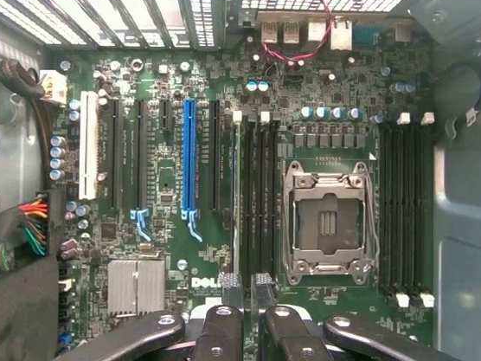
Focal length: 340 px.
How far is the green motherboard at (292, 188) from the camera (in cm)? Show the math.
True size: about 30.7 cm
Edge pixels: (67, 189), (430, 188)
Size in pixels = sqrt((430 - 67)^2 + (189 - 188)^2) = 363 px
Depth = focal length * true size / size in pixels = 340 * 30.7 / 363 = 28.8 cm
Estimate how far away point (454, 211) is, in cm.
26.7
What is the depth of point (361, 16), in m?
0.260
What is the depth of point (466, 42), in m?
0.237
